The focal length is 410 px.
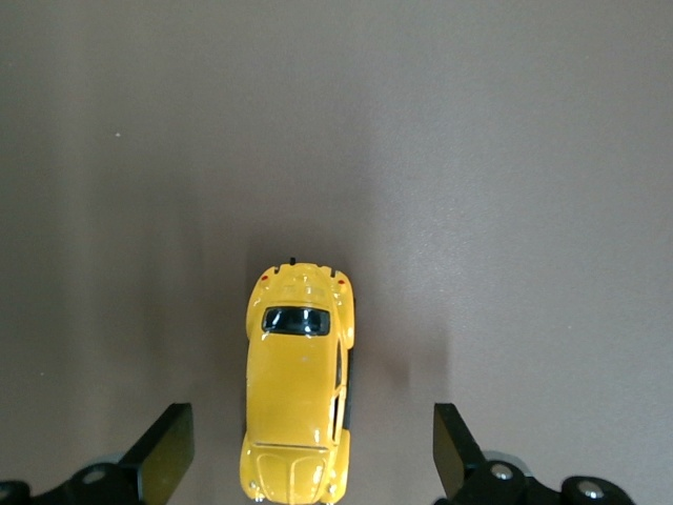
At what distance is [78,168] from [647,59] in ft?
0.85

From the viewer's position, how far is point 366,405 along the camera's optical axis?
188 mm

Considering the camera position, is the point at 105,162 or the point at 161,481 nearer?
the point at 161,481

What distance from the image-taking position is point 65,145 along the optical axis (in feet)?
0.61

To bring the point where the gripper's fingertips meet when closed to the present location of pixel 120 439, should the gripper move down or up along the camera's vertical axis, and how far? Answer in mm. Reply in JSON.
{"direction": "down", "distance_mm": 24}

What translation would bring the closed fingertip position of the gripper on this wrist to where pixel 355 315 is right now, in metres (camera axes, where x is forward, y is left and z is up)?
(0.021, -0.018, 0.036)

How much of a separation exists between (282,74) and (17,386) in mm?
191

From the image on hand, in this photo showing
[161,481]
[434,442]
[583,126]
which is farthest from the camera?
[583,126]

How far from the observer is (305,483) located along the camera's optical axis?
6.38 inches

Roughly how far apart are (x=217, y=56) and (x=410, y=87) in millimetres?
88

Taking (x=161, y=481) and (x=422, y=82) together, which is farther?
(x=422, y=82)

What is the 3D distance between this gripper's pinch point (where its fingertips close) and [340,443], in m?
0.02

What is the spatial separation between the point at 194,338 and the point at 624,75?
226 millimetres

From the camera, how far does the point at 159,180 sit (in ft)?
0.61

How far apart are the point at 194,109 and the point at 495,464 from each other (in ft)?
0.59

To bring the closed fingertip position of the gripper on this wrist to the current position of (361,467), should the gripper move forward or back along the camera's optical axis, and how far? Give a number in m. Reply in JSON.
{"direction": "forward", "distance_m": 0.025}

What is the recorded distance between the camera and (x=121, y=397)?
0.19 meters

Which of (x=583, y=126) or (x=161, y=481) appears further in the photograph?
(x=583, y=126)

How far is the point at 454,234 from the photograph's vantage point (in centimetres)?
18.3

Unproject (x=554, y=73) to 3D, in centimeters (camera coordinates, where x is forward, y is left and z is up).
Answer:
(17.9, -9.5, 8.2)

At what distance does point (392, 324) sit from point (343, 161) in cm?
7.7

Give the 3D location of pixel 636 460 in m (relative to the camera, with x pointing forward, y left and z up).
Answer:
(0.184, -0.135, -0.093)

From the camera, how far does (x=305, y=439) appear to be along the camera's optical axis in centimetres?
15.5

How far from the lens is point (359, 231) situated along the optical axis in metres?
0.18

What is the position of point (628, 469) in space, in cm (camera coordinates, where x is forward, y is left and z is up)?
(18.5, -13.2, -9.7)

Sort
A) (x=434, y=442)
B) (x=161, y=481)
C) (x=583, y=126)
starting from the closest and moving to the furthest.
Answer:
(x=161, y=481)
(x=434, y=442)
(x=583, y=126)

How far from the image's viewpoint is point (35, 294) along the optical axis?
0.618ft
